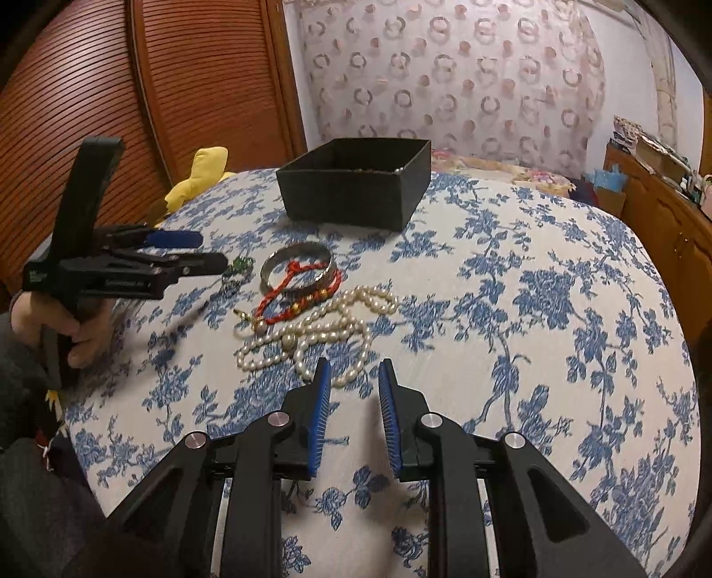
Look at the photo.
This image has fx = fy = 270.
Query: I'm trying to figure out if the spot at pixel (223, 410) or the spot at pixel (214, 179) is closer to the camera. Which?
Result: spot at pixel (223, 410)
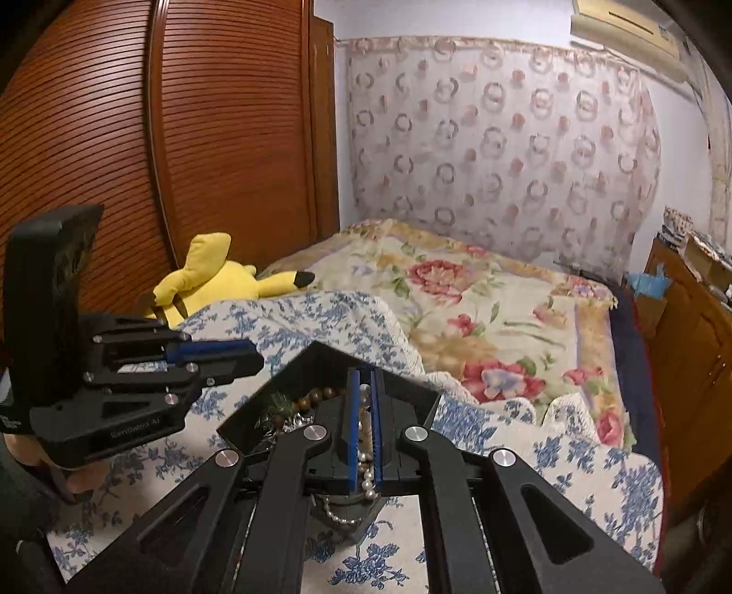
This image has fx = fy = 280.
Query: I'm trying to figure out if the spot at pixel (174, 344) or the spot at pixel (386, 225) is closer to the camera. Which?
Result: spot at pixel (174, 344)
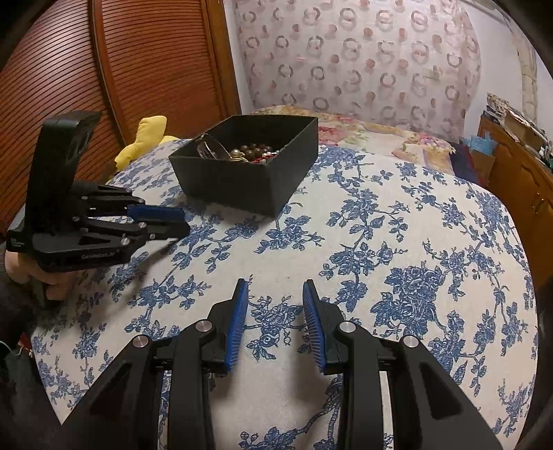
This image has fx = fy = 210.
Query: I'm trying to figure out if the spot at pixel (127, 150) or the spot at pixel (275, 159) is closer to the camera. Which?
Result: spot at pixel (275, 159)
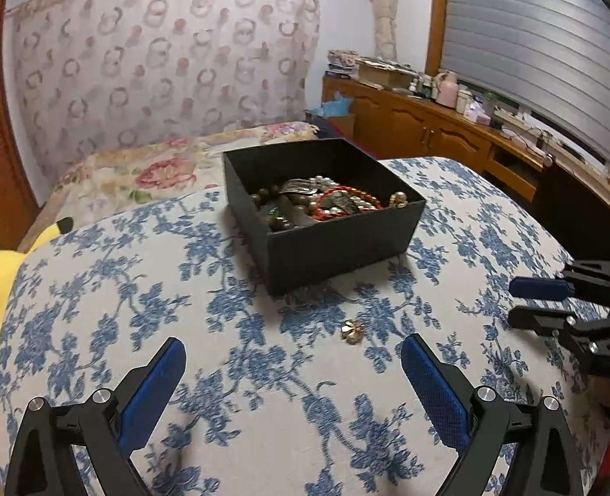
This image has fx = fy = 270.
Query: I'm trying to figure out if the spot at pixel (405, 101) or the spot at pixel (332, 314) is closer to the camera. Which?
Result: spot at pixel (332, 314)
